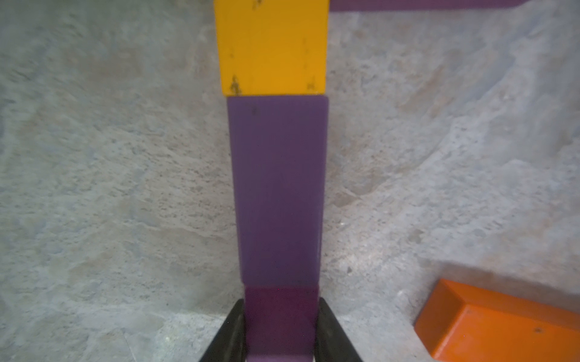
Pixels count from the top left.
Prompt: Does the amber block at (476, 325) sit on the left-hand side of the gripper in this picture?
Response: Nope

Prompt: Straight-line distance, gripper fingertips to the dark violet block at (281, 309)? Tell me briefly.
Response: From the end effector fingertips to the dark violet block at (281, 309) it is 0.8 inches.

